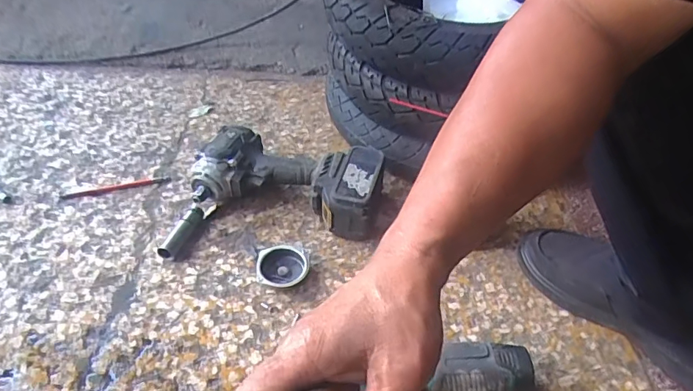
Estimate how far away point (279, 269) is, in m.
0.583
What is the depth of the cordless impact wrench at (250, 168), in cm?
65.0
